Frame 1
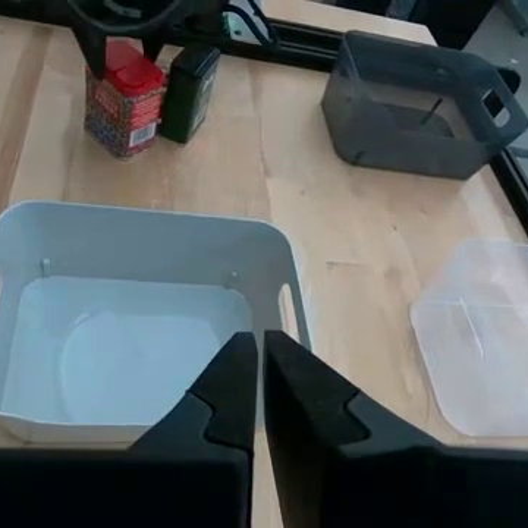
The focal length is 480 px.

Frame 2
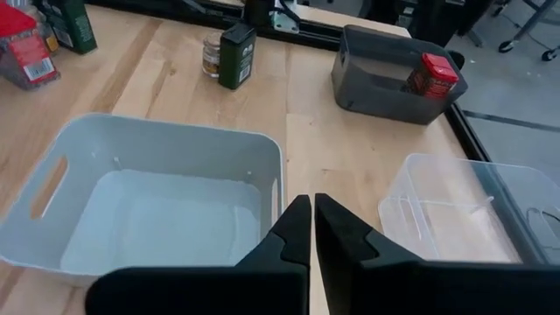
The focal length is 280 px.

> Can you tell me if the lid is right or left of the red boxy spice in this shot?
right
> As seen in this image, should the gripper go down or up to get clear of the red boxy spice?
down
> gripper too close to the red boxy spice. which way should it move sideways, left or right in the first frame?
right
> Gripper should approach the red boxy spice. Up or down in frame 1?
up
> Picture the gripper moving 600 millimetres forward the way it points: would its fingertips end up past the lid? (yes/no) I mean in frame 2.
Yes
